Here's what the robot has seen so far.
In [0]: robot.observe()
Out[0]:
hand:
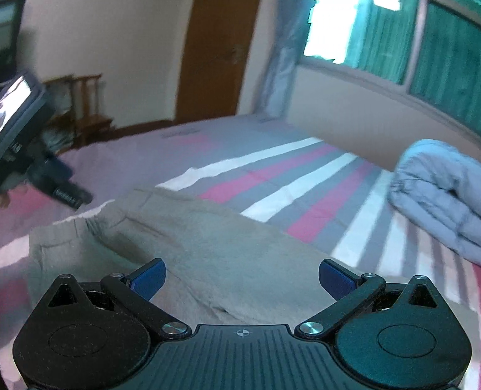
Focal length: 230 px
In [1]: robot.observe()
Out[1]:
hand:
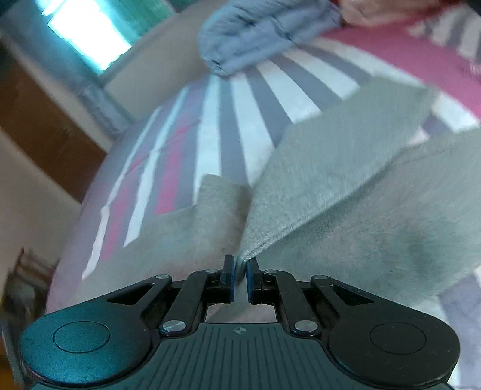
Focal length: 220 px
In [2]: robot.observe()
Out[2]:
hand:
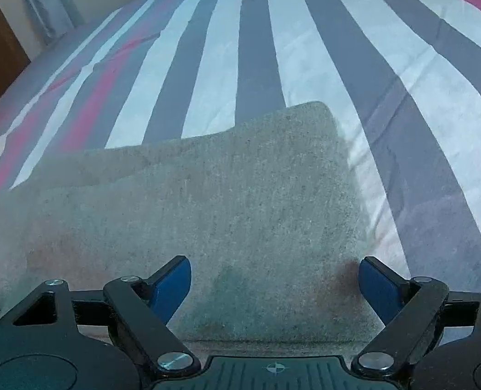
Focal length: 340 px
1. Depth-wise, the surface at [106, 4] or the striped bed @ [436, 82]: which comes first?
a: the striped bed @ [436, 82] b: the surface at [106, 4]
a: the striped bed @ [436, 82]
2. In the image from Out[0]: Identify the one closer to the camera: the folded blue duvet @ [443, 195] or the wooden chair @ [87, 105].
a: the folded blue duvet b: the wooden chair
a: the folded blue duvet
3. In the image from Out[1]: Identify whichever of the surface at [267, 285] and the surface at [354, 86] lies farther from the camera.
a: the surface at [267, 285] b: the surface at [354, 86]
b: the surface at [354, 86]
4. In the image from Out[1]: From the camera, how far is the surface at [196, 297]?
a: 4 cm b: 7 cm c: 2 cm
b: 7 cm
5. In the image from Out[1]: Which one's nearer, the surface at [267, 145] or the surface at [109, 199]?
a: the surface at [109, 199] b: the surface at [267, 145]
b: the surface at [267, 145]
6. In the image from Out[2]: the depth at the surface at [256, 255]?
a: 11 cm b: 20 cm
b: 20 cm
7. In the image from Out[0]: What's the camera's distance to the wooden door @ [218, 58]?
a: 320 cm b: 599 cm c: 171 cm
c: 171 cm
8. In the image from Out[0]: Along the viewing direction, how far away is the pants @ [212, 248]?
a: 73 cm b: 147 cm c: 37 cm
c: 37 cm
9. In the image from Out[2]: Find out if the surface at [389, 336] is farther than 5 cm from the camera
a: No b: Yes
b: Yes
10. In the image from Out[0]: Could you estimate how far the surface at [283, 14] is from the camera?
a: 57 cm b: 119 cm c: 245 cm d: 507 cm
b: 119 cm
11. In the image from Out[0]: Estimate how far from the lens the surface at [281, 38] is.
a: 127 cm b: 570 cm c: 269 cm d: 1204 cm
a: 127 cm
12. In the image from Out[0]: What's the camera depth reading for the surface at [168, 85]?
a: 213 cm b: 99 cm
a: 213 cm
